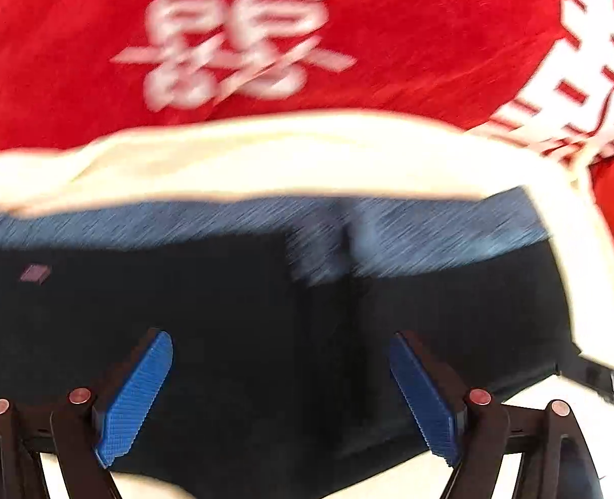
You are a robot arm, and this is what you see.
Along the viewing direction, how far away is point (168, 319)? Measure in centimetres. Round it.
The depth is 18 cm.

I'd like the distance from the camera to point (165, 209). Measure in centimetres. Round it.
It's about 20 cm away.

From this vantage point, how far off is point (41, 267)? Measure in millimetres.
It's roughly 167 mm from the lens.

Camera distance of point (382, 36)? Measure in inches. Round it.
Approximately 7 in.

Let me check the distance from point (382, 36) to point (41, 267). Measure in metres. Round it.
~0.30 m

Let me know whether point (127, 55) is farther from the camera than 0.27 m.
No

